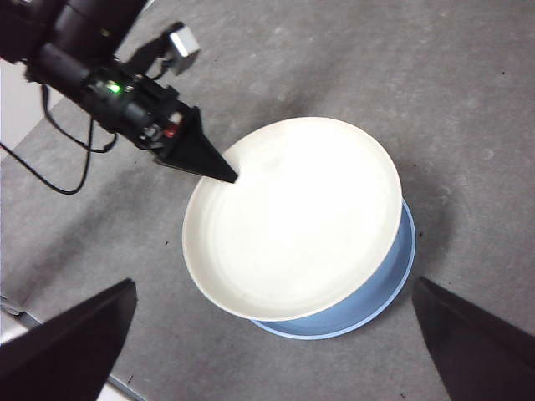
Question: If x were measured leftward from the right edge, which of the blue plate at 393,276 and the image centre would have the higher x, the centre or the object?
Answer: the centre

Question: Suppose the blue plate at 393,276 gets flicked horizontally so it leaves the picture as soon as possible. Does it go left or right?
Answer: right

